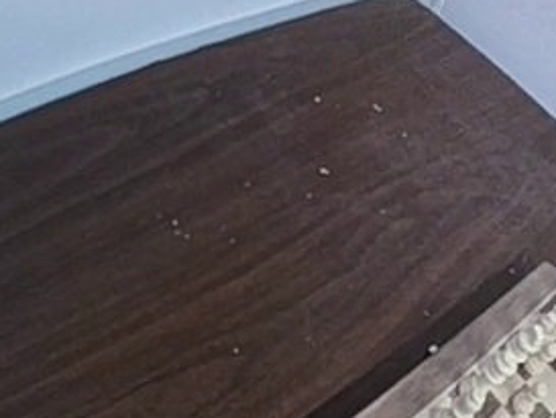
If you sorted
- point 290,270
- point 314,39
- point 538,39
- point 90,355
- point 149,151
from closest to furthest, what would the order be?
point 90,355 → point 290,270 → point 149,151 → point 314,39 → point 538,39

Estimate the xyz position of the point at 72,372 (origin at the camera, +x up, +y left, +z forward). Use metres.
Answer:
(-0.091, 0.116, 0.368)

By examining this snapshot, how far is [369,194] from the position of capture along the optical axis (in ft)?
1.770

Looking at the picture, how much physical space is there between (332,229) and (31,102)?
0.244 m

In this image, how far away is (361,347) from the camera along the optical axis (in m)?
0.444

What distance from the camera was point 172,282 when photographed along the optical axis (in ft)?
1.407

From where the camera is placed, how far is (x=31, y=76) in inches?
20.03

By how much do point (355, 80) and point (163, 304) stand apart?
12.42 inches

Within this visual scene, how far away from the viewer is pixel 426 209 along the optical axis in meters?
0.551

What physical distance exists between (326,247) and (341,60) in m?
0.235

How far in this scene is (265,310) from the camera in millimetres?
438

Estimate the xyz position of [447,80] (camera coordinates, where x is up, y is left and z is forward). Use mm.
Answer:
(134, -174, 690)

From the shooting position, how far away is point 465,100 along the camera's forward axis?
0.678 metres

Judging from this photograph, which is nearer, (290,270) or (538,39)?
(290,270)

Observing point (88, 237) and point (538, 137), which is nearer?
point (88, 237)

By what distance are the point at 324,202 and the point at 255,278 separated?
9.6 cm

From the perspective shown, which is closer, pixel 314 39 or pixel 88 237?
pixel 88 237

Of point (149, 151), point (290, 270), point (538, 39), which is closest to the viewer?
point (290, 270)

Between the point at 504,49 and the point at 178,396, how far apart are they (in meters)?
0.622

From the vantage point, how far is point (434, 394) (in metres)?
0.408

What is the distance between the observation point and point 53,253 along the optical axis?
415 millimetres

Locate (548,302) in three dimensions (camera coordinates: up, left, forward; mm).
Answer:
(-65, -208, 495)

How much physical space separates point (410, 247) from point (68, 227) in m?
0.252
